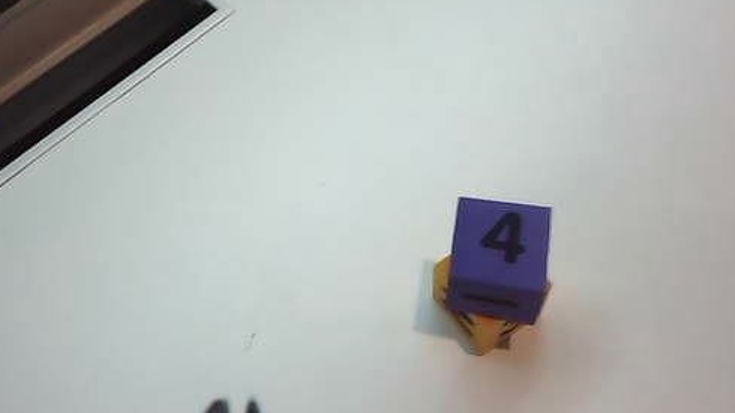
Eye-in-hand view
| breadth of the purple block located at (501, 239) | 48 mm. |
